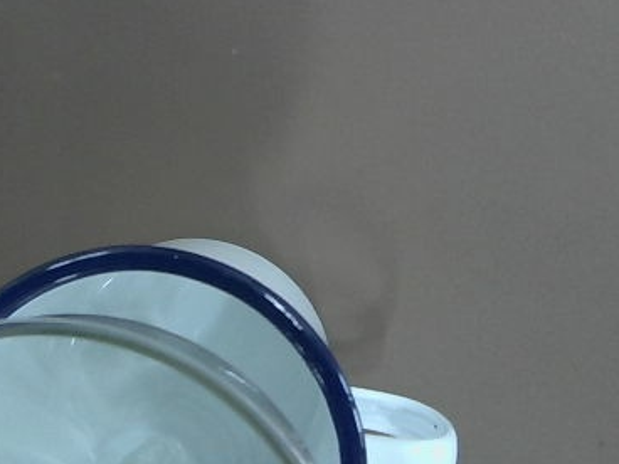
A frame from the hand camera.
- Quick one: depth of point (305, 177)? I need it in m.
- 0.280 meters.
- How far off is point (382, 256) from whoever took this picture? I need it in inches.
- 11.1 inches.
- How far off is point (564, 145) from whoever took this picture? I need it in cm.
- 27.9 centimeters.
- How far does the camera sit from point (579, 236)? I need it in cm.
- 28.1 centimeters.
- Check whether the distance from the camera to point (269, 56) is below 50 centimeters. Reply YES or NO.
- YES.
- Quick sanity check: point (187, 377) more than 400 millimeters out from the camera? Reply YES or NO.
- NO.
